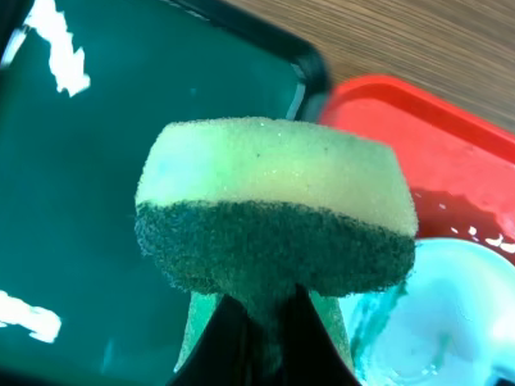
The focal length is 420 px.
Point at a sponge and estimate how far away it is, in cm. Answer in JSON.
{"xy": [274, 201], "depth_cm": 7.8}
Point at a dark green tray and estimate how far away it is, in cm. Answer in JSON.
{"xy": [16, 295], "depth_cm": 25.7}
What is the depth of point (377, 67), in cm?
27.8
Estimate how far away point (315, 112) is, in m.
0.241
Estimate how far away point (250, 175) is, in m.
0.080
